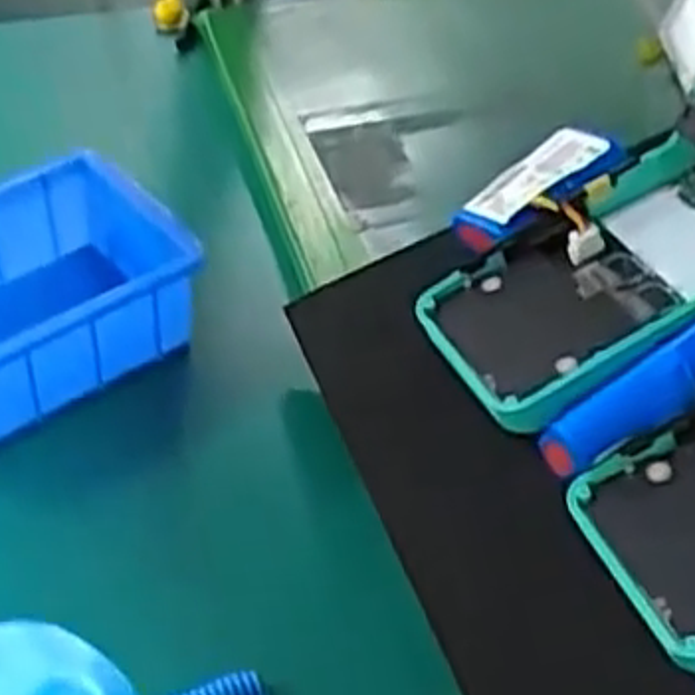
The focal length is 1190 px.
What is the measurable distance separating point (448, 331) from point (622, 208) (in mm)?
85

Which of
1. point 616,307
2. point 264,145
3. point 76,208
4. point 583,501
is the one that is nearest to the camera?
point 583,501

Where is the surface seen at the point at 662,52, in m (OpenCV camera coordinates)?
(0.165, -0.155, 0.654)

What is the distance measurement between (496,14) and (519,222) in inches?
9.59

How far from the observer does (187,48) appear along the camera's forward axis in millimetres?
658

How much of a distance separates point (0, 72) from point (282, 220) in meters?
0.181

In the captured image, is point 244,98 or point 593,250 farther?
point 244,98

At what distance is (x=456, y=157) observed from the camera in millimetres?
645

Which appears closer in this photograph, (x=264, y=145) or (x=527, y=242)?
(x=527, y=242)

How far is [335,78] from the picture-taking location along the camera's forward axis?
0.634 m

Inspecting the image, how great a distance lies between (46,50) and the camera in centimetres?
62.8

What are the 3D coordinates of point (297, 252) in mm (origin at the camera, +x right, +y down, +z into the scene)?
(-23, -43, 543)

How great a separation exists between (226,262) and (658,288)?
0.772 ft

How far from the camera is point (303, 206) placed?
567mm

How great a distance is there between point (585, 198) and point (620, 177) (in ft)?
0.050

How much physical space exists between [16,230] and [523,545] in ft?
0.832

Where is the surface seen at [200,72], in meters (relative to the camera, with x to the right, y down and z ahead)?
(-0.080, -0.149, 0.654)

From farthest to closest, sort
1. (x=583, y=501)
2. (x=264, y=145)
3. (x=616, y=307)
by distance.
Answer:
(x=264, y=145) → (x=616, y=307) → (x=583, y=501)

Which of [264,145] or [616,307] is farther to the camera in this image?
[264,145]

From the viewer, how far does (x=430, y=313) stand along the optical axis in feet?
1.476

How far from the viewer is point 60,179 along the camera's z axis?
0.505 meters

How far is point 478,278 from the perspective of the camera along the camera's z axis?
1.500 ft

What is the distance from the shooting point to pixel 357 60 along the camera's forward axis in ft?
2.109
